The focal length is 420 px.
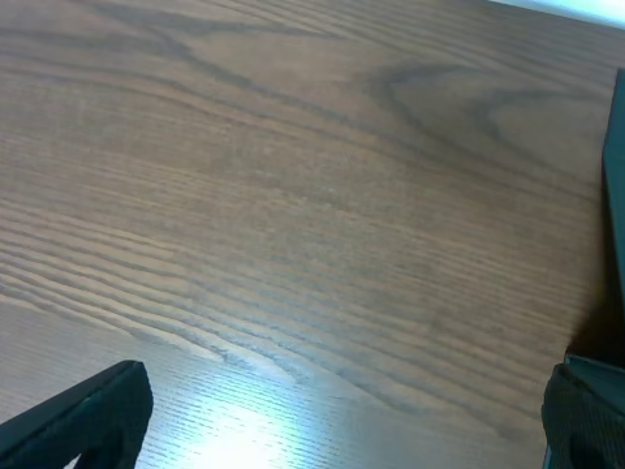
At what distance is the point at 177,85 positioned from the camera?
1.234 ft

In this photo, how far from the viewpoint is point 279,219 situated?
1.154 ft

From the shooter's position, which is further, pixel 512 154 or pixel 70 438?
pixel 512 154

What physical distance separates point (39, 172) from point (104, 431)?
36.4cm

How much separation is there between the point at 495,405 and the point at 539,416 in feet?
0.113

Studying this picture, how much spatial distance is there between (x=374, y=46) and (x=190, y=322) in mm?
279

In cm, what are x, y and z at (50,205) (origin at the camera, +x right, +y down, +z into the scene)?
(-22.1, -2.5, 37.3)

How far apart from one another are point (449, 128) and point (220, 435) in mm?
309

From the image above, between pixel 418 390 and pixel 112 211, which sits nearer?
pixel 418 390

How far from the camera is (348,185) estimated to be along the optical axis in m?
0.350

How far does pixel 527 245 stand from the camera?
32.9 centimetres

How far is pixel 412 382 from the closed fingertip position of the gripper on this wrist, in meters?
0.254

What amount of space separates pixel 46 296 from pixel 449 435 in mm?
344

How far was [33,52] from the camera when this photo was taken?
394 millimetres

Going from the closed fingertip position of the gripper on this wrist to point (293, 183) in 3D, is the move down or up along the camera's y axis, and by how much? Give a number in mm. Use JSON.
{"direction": "up", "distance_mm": 77}

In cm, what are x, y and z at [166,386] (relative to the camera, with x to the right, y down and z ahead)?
(-11.5, 12.0, 34.3)

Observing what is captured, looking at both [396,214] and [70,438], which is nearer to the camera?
[70,438]

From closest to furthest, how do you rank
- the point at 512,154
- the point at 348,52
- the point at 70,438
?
the point at 70,438 < the point at 512,154 < the point at 348,52

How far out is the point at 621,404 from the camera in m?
0.068

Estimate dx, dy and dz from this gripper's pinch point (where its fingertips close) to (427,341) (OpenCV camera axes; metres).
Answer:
(0.085, 0.051, 0.232)

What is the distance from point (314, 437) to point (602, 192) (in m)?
0.303

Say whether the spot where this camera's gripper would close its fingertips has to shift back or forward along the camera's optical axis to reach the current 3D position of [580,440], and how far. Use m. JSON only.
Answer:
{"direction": "back", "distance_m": 0.017}

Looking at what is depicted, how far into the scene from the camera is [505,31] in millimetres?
354

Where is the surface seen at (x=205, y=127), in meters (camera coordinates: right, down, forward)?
(-0.091, -0.092, 0.368)

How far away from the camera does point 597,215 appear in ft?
1.070

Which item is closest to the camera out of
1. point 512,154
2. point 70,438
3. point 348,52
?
point 70,438

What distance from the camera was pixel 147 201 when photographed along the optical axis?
0.365m
